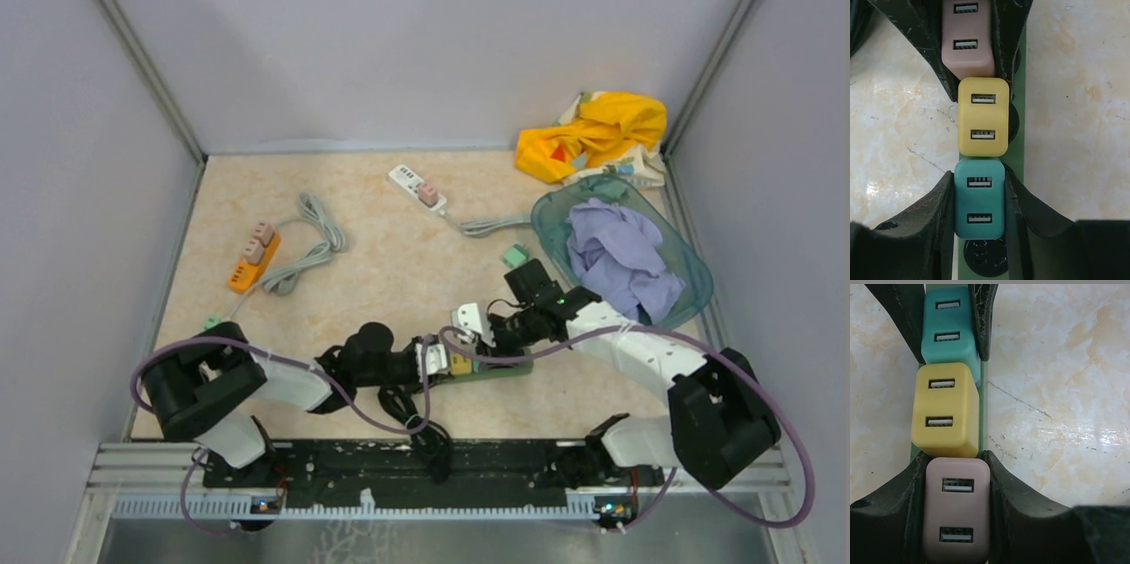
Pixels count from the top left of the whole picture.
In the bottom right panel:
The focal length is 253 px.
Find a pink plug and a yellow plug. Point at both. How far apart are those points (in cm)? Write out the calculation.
Pink plug: pixel (956, 508), depth ~ 9.5 cm
Yellow plug: pixel (946, 409), depth ~ 10.8 cm
Gap across the image ~ 3.9 cm
Depth gap = 10.8 - 9.5 = 1.3 cm
Straight-line distance = sqrt(gap across the image**2 + depth gap**2) = sqrt(3.9**2 + 1.3**2) = 4.1 cm
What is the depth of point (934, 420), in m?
0.109
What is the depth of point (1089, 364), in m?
0.192
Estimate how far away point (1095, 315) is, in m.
0.204
